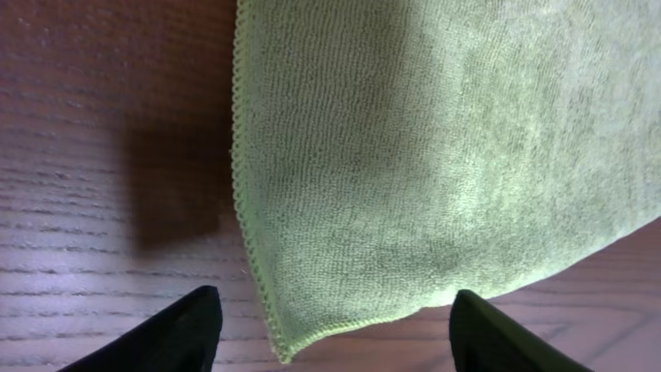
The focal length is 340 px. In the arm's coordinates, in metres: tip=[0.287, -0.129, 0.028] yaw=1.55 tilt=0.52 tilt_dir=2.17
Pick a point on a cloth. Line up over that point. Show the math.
Cloth: pixel (446, 151)
Going straight down, the gripper lands at: (290, 261)
Offset right in the picture ≈ 0.073 m
Offset up in the picture ≈ 0.041 m
Picture right, in the arm's axes = (cos(yaw), sin(yaw)) = (cos(1.55), sin(1.55)) = (0.021, 1.000)
Picture up, in the arm's axes = (-sin(yaw), cos(yaw)) = (-1.000, 0.021)
Move = offset right × picture right + offset up × picture up = 0.073 × (0.021, 1.000) + 0.041 × (-1.000, 0.021) = (-0.039, 0.074) m
New position = tip + move = (0.287, -0.129) + (-0.039, 0.074) = (0.248, -0.055) m
Distance to move = √((-0.039)² + 0.074²) = 0.084 m
Lined up before moving (within 0.02 m)? 0.084 ≥ 0.02, so no
